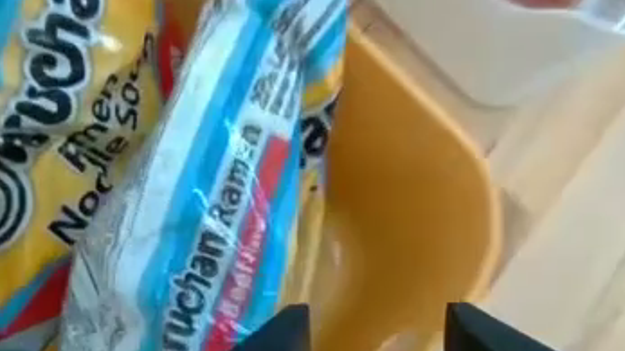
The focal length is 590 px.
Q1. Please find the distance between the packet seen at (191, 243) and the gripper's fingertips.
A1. I estimate 44 millimeters.

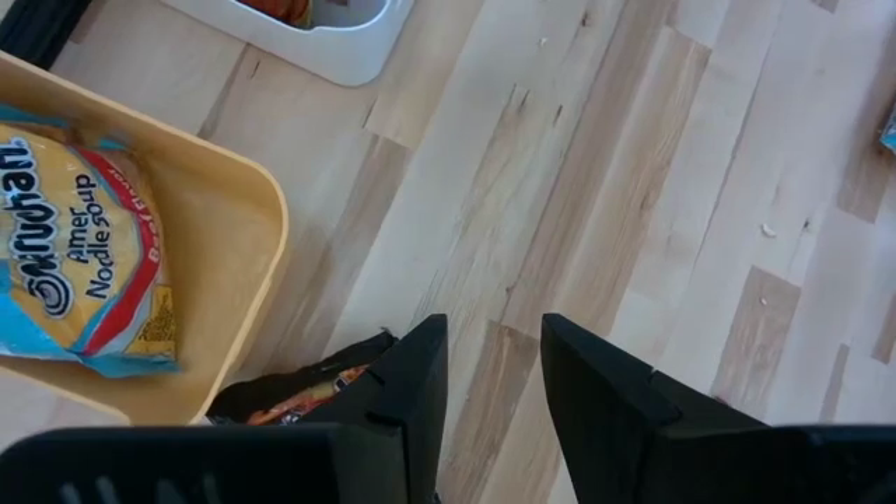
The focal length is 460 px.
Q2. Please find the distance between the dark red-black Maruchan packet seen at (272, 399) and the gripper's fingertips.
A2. I estimate 185 millimeters.

